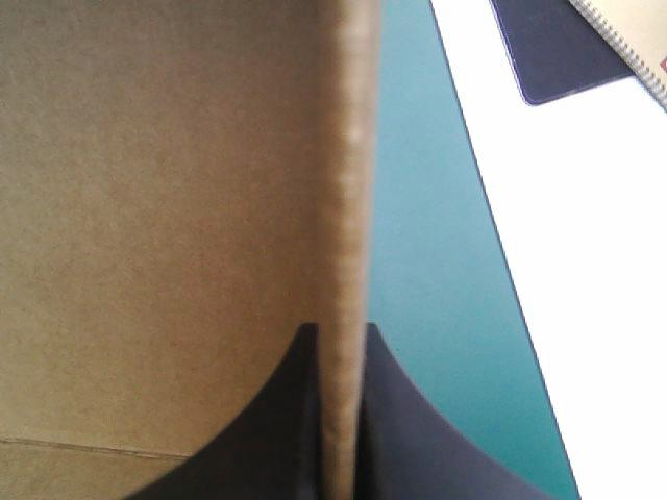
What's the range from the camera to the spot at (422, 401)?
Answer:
8.6cm.
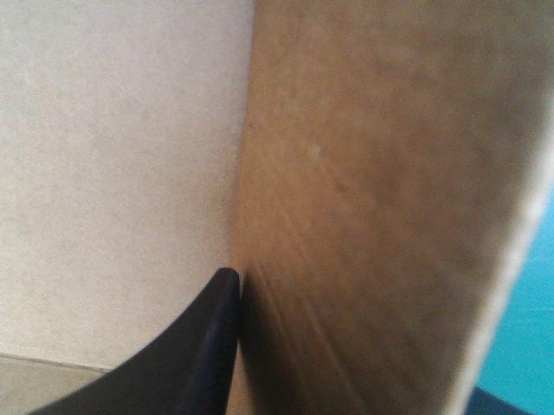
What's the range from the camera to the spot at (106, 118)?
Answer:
14.2cm.
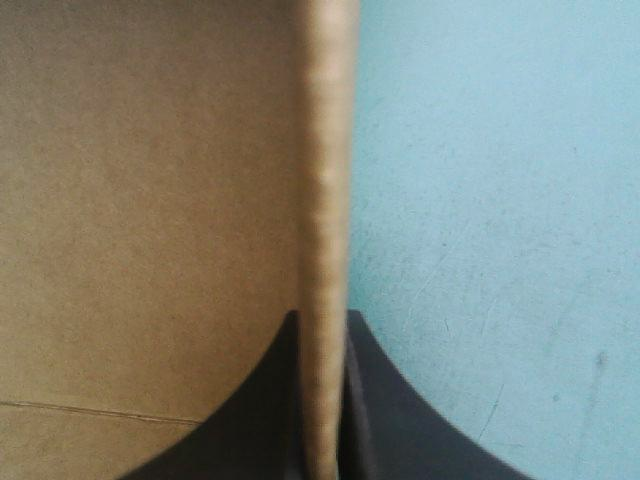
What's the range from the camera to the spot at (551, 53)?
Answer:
38.0cm.
